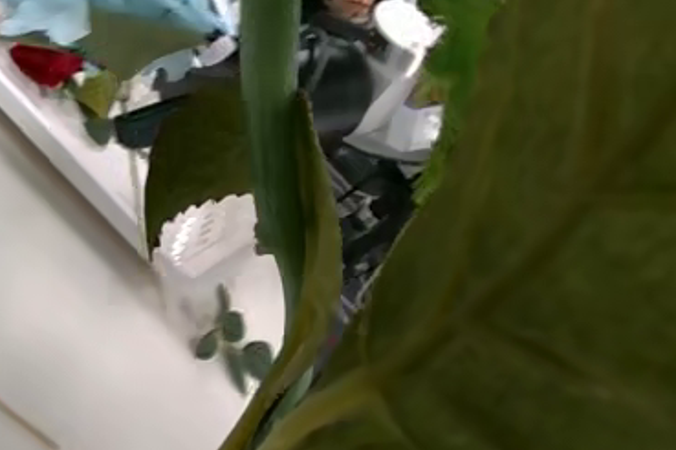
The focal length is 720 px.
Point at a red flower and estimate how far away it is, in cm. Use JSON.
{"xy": [48, 68], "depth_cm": 72.3}
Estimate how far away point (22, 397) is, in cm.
51.5
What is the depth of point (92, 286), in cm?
65.4
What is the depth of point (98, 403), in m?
0.576
